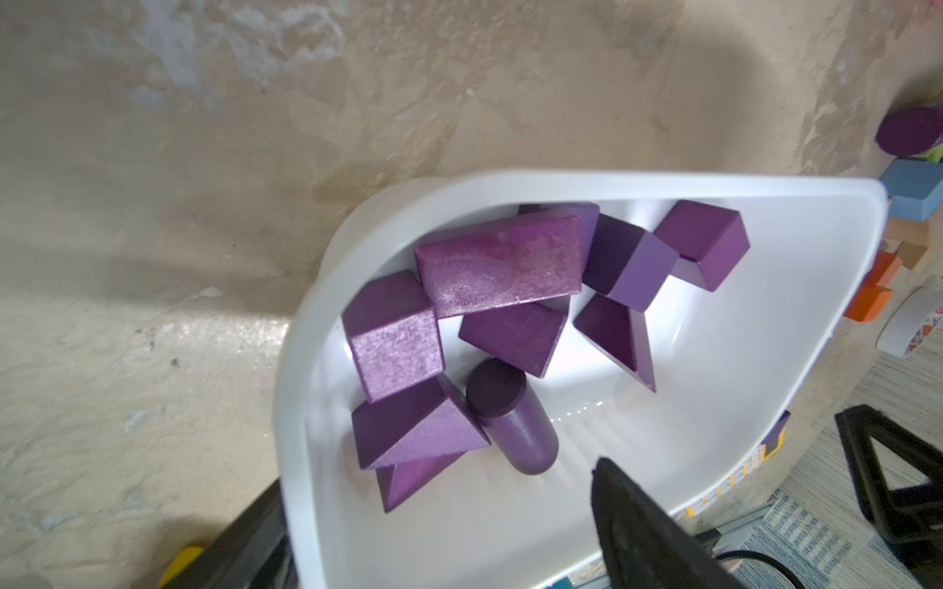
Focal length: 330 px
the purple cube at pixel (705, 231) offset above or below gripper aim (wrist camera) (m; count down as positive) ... -0.040
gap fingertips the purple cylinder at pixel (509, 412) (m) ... 0.051
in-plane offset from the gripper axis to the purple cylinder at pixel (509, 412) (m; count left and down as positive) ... -0.023, 0.020
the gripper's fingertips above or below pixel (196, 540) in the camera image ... above
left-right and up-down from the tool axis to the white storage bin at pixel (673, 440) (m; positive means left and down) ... -0.132, 0.081
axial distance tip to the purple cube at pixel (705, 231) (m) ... 0.084
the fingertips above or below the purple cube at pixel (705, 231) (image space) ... below
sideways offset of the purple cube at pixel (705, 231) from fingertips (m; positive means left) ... -0.116
